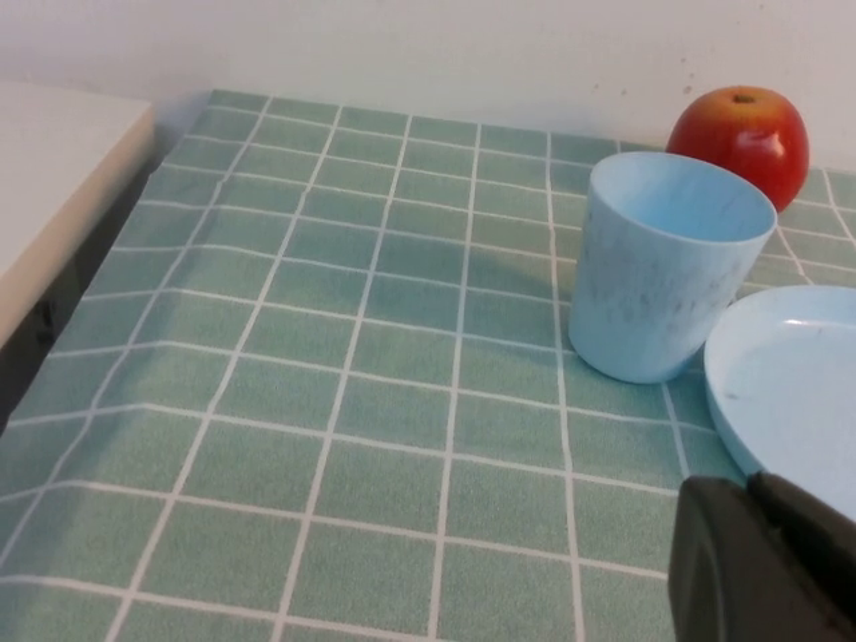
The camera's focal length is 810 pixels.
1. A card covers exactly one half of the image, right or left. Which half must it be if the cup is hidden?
Right.
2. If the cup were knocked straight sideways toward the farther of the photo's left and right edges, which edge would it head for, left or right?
Left.
